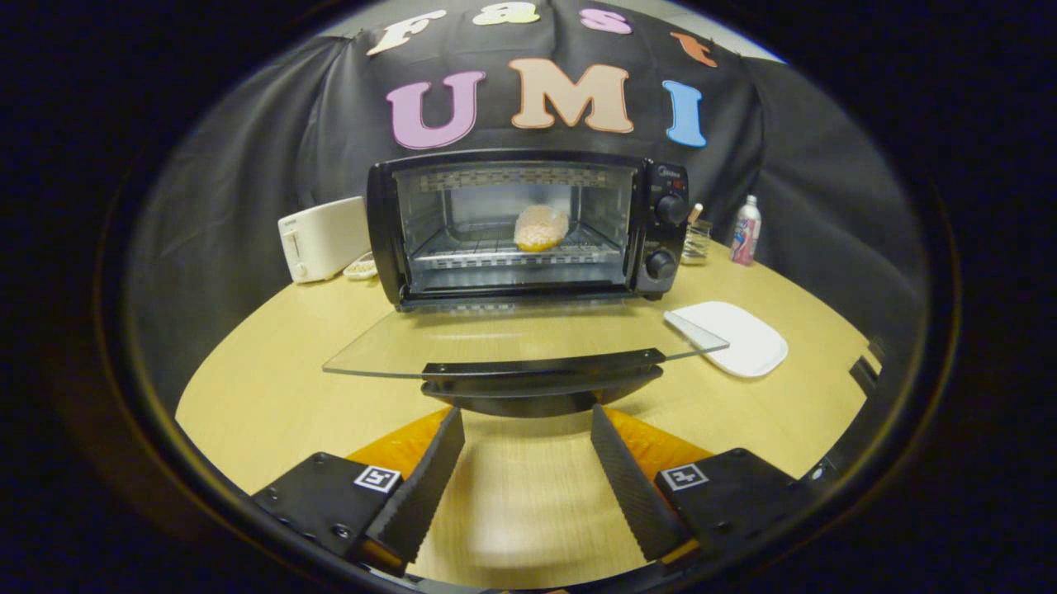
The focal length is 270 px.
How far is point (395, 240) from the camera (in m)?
0.234
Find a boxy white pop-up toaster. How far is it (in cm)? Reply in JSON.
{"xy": [324, 238], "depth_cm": 37.6}
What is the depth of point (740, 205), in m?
0.722
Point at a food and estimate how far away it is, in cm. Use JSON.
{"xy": [541, 228], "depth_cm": 26.6}
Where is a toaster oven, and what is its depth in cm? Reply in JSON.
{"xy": [452, 200], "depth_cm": 39.5}
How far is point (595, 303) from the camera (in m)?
0.313
